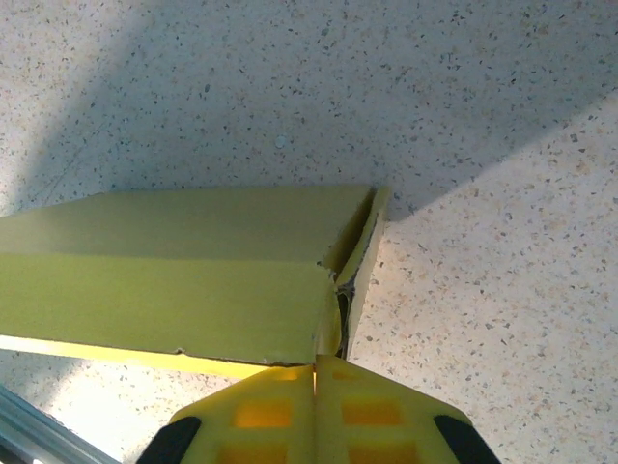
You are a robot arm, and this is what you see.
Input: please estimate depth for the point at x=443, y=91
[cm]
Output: 21.6 cm.
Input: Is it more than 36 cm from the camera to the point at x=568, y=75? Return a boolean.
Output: False
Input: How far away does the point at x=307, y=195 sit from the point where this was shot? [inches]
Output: 8.2 in.
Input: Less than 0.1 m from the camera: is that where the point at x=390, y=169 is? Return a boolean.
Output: False
